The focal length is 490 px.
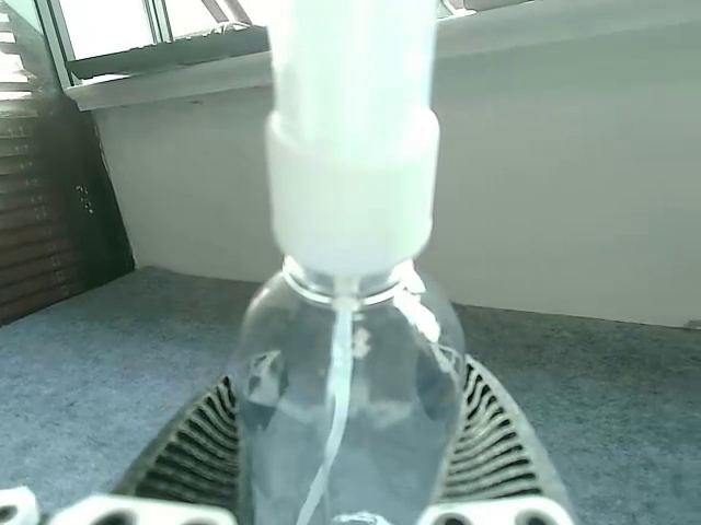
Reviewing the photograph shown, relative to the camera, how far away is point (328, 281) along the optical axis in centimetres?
9.0

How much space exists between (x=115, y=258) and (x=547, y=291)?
0.61 meters

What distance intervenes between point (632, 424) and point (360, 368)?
0.29 meters

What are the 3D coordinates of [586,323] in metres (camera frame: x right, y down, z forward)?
(0.193, 0.052, 0.430)

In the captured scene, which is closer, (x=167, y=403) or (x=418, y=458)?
(x=418, y=458)

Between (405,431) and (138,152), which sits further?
(138,152)

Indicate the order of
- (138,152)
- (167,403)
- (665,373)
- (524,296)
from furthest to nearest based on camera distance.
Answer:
(138,152) → (524,296) → (167,403) → (665,373)

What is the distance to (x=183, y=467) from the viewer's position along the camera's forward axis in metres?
0.08

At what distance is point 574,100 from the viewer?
390mm

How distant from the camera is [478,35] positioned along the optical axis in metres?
0.41

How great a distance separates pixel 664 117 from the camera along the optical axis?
1.195ft

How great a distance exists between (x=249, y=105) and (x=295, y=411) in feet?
1.69

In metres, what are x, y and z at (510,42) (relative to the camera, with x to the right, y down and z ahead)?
(0.118, -0.177, 0.397)

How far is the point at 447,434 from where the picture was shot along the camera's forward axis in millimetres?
94

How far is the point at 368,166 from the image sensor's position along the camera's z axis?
0.07 m

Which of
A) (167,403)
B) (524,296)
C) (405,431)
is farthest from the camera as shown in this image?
(524,296)

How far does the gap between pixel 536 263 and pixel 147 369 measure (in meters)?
0.37

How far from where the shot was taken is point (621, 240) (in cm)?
41.3

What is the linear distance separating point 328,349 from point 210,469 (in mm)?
29

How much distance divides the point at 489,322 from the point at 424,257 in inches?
3.92

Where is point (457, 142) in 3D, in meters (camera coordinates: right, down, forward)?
(0.085, -0.110, 0.450)

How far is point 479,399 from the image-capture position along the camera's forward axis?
10.0 cm

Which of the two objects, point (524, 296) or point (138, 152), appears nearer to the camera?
point (524, 296)
